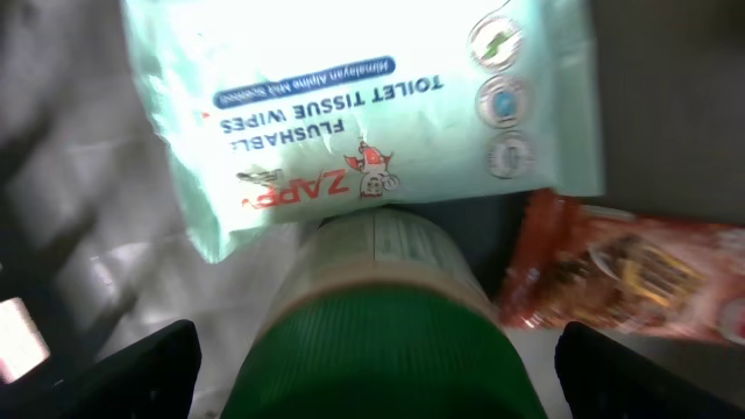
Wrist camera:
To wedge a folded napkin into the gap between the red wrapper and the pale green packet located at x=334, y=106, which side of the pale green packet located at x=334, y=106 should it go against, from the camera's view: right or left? right
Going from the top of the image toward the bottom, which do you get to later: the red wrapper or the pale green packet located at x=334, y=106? the red wrapper
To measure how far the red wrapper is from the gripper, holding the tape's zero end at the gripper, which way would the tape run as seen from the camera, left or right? right
